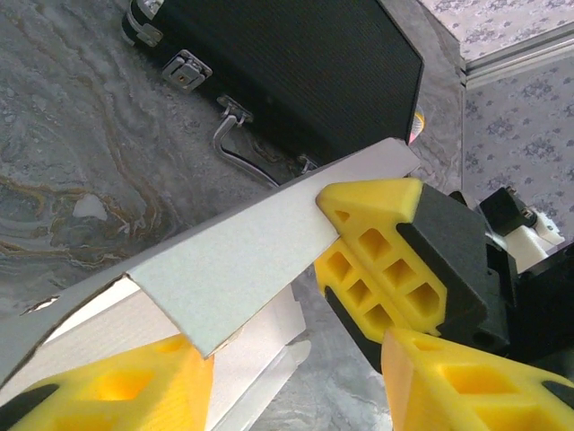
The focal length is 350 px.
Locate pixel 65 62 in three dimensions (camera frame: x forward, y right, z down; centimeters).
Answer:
(24.3, -15.8, -10.7)

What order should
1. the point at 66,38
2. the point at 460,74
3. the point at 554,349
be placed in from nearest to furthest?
1. the point at 554,349
2. the point at 66,38
3. the point at 460,74

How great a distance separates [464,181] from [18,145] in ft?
2.42

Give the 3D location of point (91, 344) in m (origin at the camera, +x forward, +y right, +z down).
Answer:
(0.239, -0.137, 0.088)

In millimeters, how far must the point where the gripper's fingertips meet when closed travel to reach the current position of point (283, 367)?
281

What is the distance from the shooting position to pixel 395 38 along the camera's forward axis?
400mm

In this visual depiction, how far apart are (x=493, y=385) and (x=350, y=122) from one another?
29.7 centimetres

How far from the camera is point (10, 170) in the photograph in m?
0.22

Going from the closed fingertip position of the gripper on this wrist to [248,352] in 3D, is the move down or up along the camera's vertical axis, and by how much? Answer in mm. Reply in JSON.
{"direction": "down", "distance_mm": 91}

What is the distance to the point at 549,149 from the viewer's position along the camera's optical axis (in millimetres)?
620

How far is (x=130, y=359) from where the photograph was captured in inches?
2.89

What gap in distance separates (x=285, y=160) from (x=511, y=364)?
0.32 meters

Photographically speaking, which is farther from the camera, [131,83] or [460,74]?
[460,74]

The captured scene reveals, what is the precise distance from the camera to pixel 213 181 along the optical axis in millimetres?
313

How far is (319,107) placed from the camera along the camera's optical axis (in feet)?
1.03

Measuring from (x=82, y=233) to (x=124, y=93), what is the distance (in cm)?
11.0

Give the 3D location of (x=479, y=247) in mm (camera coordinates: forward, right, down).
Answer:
(123, 66, 11)

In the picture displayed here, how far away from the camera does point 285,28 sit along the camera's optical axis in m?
0.29

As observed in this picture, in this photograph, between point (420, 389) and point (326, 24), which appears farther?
point (326, 24)

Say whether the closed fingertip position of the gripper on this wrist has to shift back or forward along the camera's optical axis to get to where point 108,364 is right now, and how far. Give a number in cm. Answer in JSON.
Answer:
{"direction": "back", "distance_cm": 2.2}

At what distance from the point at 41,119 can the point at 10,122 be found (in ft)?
0.06

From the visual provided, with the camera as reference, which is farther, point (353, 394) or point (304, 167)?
point (353, 394)

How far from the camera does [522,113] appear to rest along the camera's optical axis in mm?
666

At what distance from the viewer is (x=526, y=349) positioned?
0.10 meters

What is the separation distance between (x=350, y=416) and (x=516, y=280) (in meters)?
0.34

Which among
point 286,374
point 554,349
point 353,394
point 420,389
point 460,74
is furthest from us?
point 460,74

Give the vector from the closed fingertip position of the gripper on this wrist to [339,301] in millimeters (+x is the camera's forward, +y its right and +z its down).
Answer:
(44, 17, -2)
